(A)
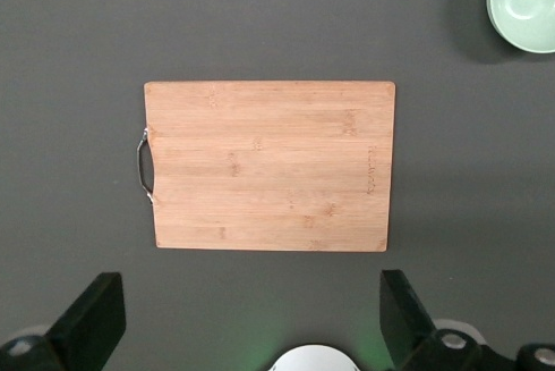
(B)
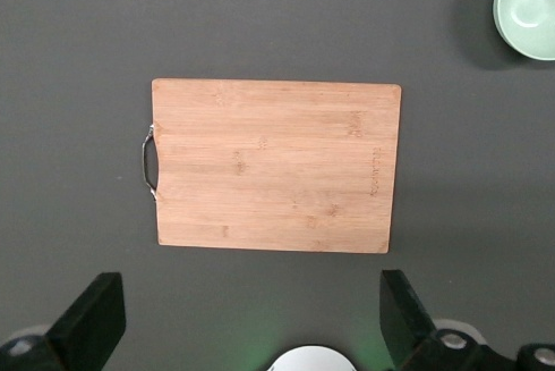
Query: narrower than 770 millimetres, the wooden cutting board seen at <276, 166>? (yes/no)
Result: Yes.
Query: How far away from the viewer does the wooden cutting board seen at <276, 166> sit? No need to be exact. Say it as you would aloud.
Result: Six hundred five millimetres.
